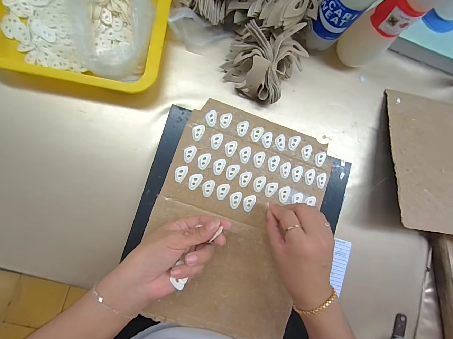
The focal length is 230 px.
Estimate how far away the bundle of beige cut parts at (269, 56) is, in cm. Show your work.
Opposite edges: (304, 22), (251, 99)
Actual span ≈ 14.7 cm
Span in the image = sqrt((304 - 251)^2 + (99 - 22)^2) = 93 px
Distance from the camera = focal length * actual span / span in the image = 230 * 14.7 / 93 = 36.4 cm
